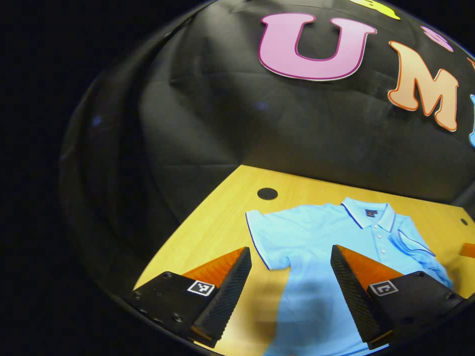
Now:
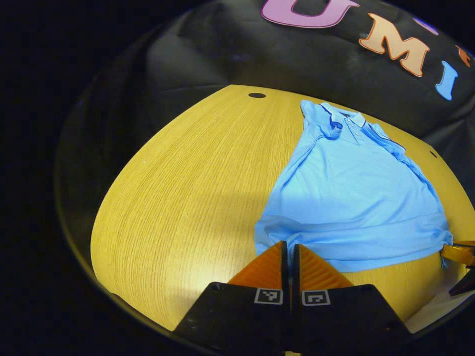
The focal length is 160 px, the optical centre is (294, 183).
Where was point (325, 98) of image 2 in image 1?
[347, 184]
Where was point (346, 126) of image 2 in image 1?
[372, 240]
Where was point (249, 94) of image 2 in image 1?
[259, 191]
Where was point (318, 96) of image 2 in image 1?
[339, 182]
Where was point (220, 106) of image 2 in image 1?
[219, 218]
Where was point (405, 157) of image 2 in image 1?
[433, 263]
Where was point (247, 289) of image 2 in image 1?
on the gripper
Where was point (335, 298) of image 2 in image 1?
on the gripper
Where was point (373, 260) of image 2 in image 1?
out of view
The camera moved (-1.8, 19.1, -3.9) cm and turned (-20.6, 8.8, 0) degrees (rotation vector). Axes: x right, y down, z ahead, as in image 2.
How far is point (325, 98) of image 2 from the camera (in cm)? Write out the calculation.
Same point in image 1: (347, 184)
Lens distortion: too large to triangulate
Estimated depth ~ 52.9 cm
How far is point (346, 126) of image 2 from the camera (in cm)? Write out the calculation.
Same point in image 1: (372, 240)
Lens distortion: too large to triangulate
Estimated depth ~ 37.3 cm
